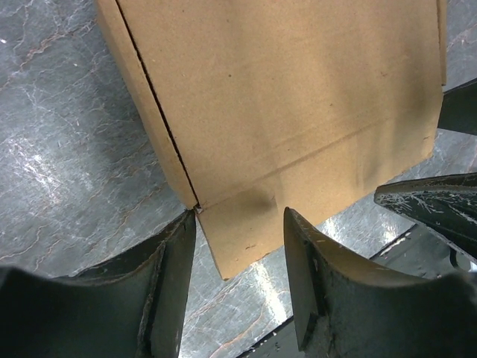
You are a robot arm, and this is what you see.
Compared with the jaws, the plain brown cardboard paper box @ (x=276, y=104) is off to the right.
Along the tool axis, the plain brown cardboard paper box @ (x=276, y=104) sits beyond the tool tip by 34 millimetres.
